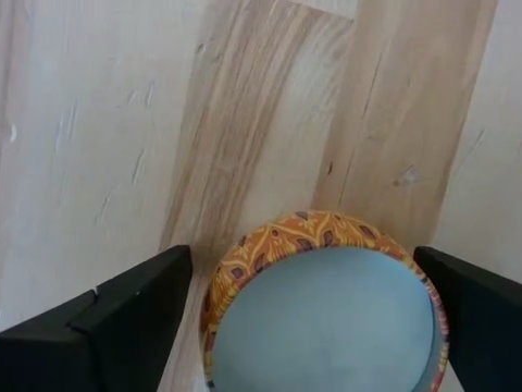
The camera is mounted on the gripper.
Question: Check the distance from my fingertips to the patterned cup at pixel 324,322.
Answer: I estimate 2.1 centimeters.

